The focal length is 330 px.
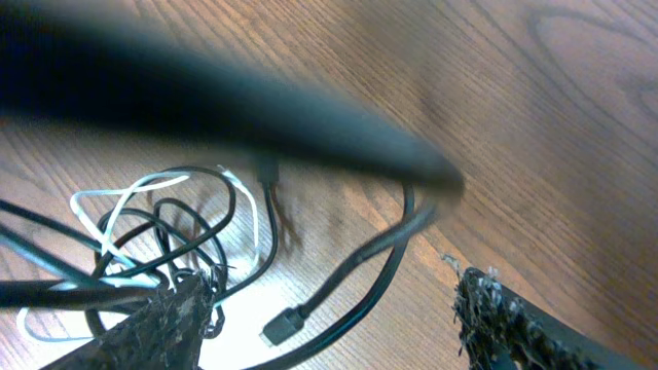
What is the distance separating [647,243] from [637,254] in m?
0.013

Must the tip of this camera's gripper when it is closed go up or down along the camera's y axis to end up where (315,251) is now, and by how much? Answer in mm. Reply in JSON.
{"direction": "down", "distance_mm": 25}

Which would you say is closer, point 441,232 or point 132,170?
point 441,232

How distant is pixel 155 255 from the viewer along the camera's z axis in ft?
0.990

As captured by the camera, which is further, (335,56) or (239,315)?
(335,56)

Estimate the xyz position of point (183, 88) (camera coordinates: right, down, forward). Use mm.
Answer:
(-138, -91, 322)

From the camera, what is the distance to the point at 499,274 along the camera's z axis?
28.1 cm

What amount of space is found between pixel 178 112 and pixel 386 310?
26.4 centimetres

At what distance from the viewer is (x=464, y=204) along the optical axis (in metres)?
0.291

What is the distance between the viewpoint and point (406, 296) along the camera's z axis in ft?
0.929

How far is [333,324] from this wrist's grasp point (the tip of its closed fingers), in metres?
0.208

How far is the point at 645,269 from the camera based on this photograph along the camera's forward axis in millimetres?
274

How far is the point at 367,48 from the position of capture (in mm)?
316

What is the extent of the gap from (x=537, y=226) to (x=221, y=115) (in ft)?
0.983

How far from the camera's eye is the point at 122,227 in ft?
1.008

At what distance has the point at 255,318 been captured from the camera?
28.9cm

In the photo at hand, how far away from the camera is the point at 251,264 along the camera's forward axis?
0.969 ft

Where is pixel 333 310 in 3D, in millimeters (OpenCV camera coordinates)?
(7, 110, 286)

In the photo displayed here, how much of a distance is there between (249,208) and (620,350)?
0.328 metres

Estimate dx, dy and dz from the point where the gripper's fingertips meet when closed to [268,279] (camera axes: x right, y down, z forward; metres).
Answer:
(-0.050, 0.049, 0.198)

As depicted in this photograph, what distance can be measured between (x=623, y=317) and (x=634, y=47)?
237 millimetres

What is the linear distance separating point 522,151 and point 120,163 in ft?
1.216

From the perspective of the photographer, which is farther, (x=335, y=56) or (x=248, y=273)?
(x=335, y=56)

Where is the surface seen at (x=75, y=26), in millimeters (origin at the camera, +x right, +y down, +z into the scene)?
(-256, -161, 339)

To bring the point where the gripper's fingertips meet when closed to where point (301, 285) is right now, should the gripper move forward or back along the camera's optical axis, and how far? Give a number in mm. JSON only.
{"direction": "forward", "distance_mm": 195}
